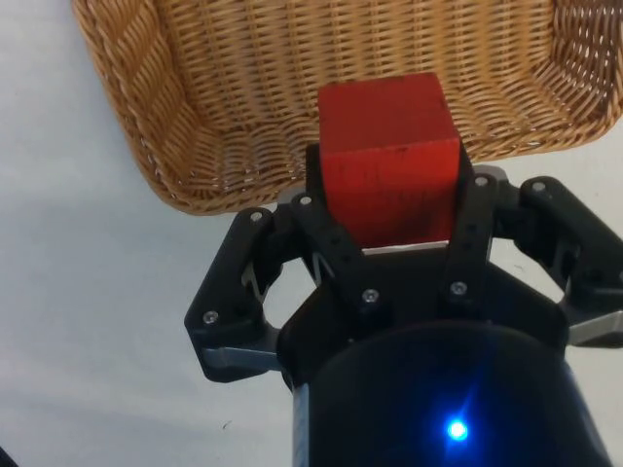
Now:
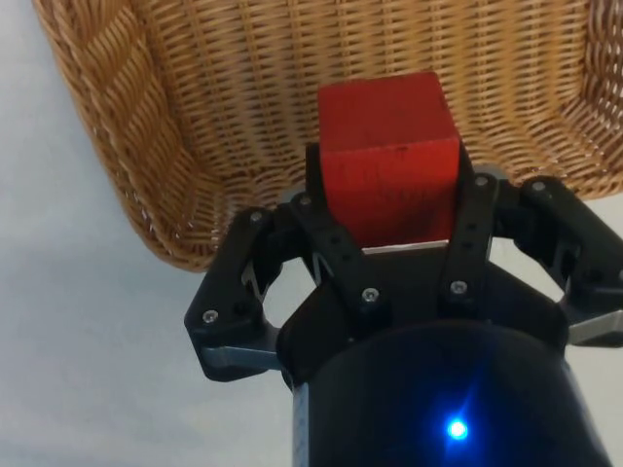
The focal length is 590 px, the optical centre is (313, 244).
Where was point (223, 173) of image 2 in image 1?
[222, 127]
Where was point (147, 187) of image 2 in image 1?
[153, 133]
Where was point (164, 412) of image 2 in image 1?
[167, 364]
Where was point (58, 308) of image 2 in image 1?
[69, 259]
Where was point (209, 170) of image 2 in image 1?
[209, 124]
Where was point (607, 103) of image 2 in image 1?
[573, 63]
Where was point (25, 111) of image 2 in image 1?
[42, 67]
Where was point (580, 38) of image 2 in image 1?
[549, 3]
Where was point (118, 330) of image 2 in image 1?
[124, 281]
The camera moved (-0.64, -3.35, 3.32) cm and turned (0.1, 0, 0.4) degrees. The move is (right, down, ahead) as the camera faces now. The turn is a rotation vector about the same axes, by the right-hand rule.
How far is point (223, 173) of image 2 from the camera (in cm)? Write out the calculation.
Match in image 1: (222, 127)
Lens distortion: small
Corrected for the turn = (222, 127) rotated by (-0.1, 0, -0.4) degrees = (221, 129)
Shift in y = 129 - 173 = -44 px
Pixels from centre = 129 - 244 = -115 px
Depth = (focal length * move down - pixels from centre * move ahead) / shift = (590 * (-3.35) - (-115) * 3.32) / (-44) = (-1976.5 - (-381.8)) / (-44) = -1594.7 / (-44) = 36.2 cm
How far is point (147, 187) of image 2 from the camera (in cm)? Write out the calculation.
Match in image 1: (153, 133)
Lens distortion: small
Corrected for the turn = (153, 133) rotated by (-0.1, 0, -0.4) degrees = (152, 135)
Shift in y = 135 - 187 = -52 px
Pixels from centre = 135 - 244 = -109 px
Depth = (focal length * move down - pixels from centre * move ahead) / shift = (590 * (-3.35) - (-109) * 3.32) / (-52) = (-1976.5 - (-361.88)) / (-52) = -1614.62 / (-52) = 31.1 cm
